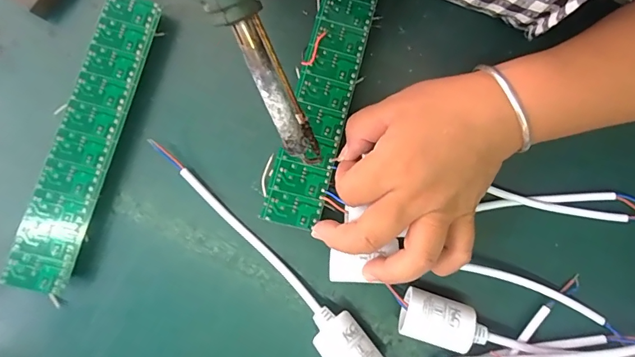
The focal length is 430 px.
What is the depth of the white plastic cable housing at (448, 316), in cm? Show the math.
Edge pixels: (401, 309), (487, 338)
True size ≈ 5.8 cm
Size in the image = √((487 - 401)² + (338 - 309)²) = 91 px
Distance = focal length × true size / size in the image = 430 × 5.8 / 91 = 27.4 cm
